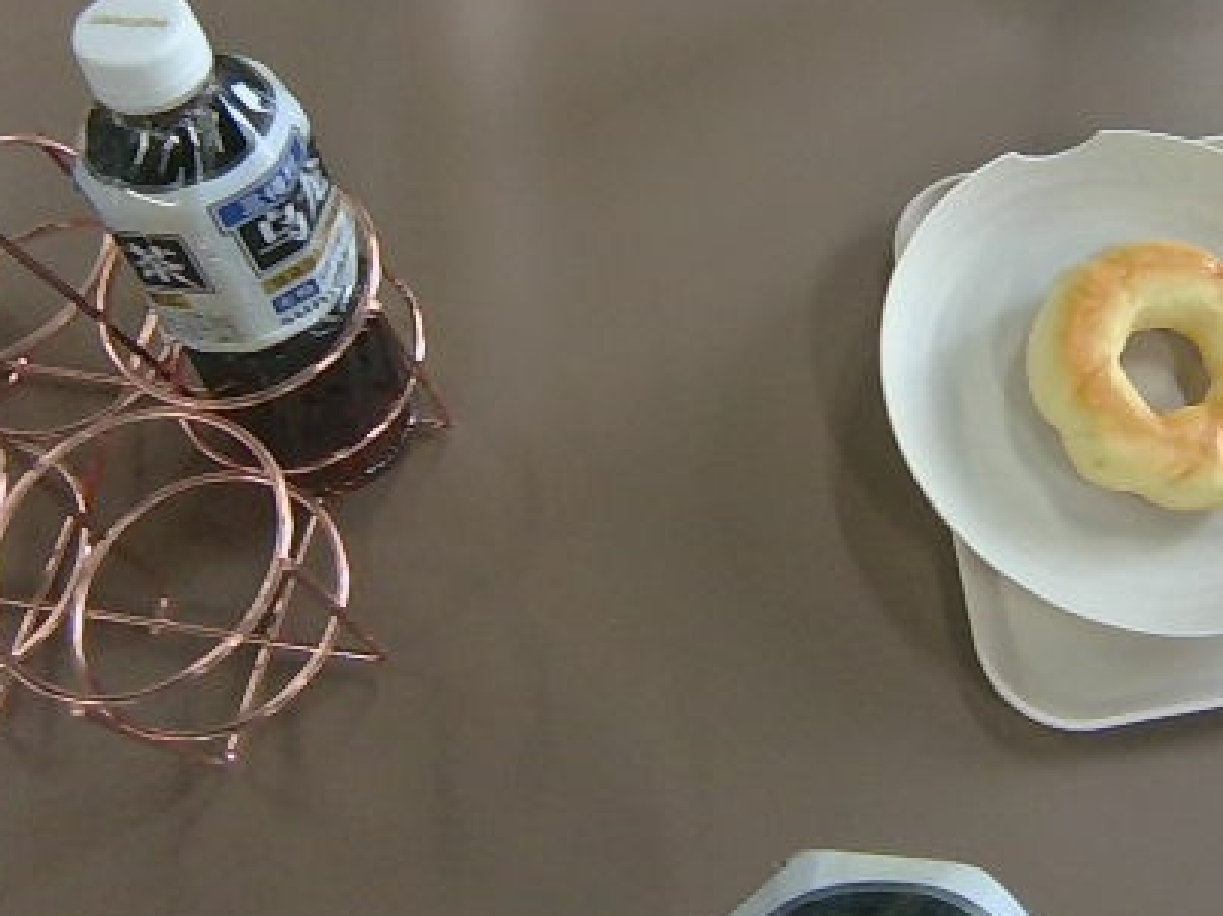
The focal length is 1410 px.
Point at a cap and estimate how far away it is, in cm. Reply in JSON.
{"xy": [141, 50], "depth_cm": 35.6}
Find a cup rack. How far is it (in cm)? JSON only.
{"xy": [68, 529], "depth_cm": 52.0}
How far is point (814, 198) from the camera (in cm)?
58.1
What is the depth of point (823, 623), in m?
0.50
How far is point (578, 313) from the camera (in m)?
0.56
